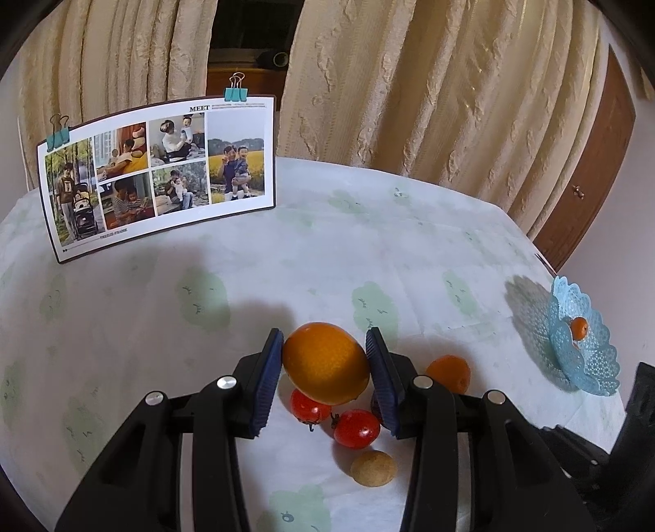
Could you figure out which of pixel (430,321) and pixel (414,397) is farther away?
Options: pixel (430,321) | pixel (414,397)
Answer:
pixel (430,321)
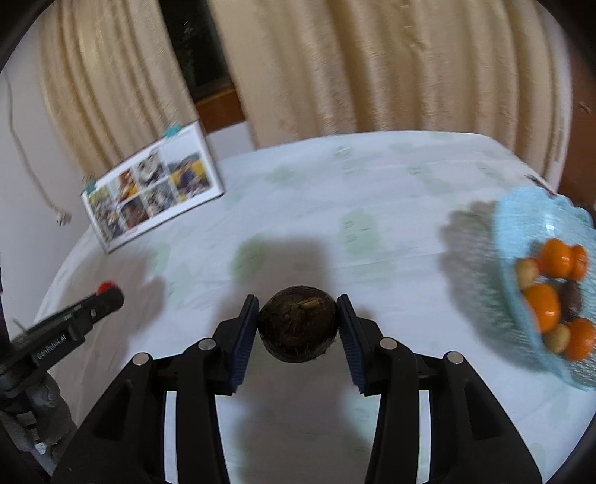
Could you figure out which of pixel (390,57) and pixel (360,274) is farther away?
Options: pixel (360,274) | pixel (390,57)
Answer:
pixel (390,57)
